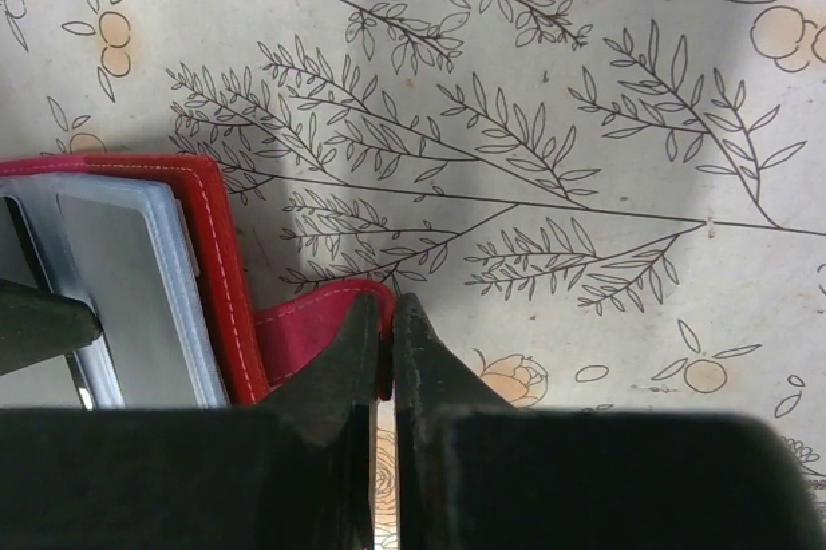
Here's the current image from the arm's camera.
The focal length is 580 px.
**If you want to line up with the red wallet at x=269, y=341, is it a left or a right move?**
left

